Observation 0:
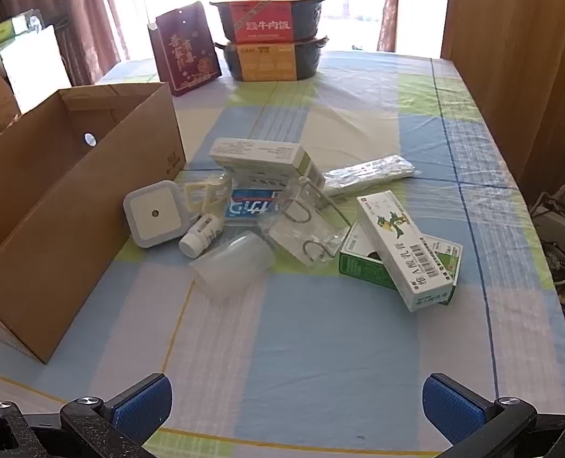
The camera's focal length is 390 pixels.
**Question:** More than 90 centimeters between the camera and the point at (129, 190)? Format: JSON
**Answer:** {"result": false}

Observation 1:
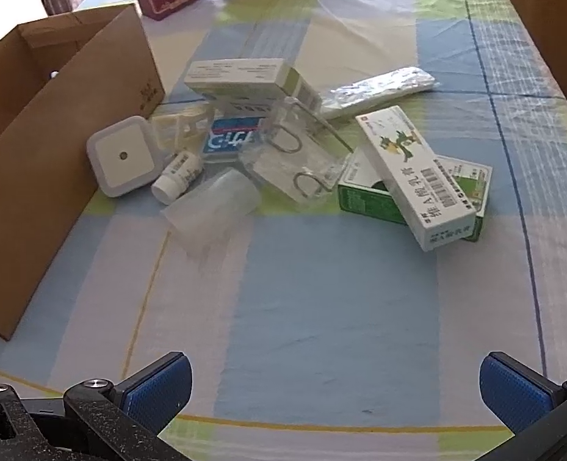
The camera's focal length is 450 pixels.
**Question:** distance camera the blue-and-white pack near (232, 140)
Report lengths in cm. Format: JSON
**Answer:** {"result_cm": 40.0}

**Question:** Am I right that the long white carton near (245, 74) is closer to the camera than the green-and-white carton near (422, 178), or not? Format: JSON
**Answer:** {"result": false}

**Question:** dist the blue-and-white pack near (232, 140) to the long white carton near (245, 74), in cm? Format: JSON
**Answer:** {"result_cm": 5.9}

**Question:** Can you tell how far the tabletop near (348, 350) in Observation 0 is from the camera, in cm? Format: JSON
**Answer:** {"result_cm": 33.1}

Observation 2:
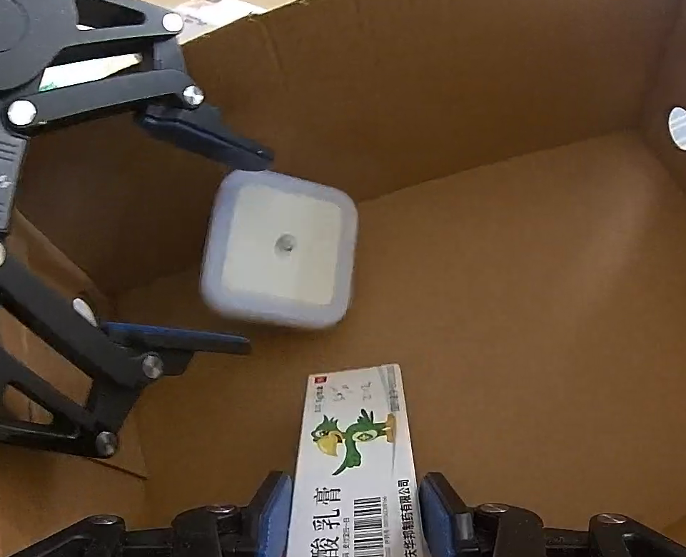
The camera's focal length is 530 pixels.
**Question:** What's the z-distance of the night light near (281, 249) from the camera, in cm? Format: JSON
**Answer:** {"result_cm": 20.6}

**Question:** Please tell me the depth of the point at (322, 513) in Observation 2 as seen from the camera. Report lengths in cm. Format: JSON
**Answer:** {"result_cm": 12.1}

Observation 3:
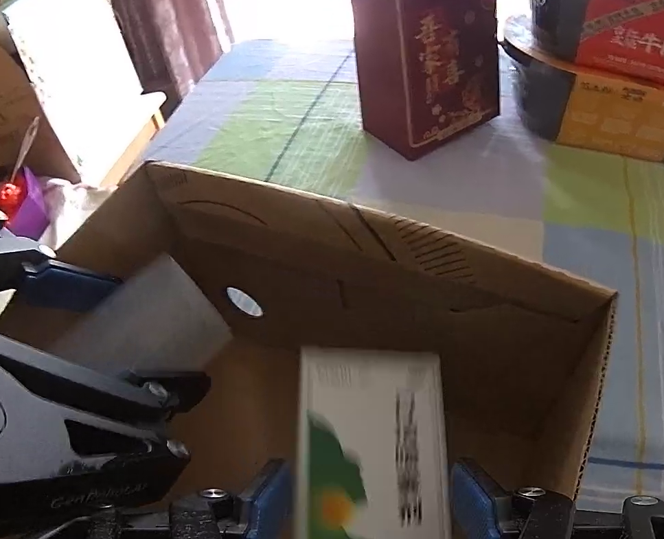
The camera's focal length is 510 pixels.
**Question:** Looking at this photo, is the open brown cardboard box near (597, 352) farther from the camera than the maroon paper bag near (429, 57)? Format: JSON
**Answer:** {"result": false}

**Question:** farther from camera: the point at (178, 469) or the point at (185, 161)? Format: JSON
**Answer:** {"result": "point at (185, 161)"}

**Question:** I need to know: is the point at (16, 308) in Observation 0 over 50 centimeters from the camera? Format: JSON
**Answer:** {"result": false}

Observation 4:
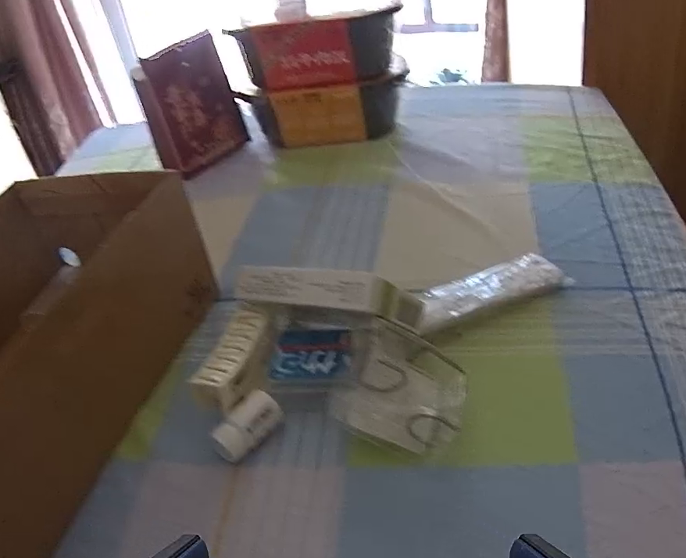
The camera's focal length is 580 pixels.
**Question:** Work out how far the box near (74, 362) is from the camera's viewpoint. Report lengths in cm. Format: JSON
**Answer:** {"result_cm": 34.6}

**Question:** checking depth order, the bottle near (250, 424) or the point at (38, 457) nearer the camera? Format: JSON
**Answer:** {"result": "point at (38, 457)"}

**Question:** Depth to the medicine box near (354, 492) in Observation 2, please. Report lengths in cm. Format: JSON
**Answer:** {"result_cm": 12.4}

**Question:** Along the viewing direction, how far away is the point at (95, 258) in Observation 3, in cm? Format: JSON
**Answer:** {"result_cm": 21.5}

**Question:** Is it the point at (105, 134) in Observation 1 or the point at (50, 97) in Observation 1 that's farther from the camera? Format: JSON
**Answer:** {"result": "point at (105, 134) in Observation 1"}

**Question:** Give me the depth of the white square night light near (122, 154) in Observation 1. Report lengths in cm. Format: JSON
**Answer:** {"result_cm": 40.2}

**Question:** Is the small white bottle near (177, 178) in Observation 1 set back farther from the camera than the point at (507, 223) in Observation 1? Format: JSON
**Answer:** {"result": true}

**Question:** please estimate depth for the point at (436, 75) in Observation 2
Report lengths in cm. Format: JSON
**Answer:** {"result_cm": 20.1}

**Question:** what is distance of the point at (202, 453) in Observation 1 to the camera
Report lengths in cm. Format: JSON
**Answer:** {"result_cm": 27.0}

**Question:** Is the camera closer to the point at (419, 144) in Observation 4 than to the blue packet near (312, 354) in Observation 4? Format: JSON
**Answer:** {"result": false}

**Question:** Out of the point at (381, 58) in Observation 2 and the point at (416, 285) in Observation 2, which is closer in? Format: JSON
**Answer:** {"result": "point at (381, 58) in Observation 2"}

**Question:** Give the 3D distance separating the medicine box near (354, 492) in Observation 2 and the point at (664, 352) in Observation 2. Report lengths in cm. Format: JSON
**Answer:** {"result_cm": 15.2}

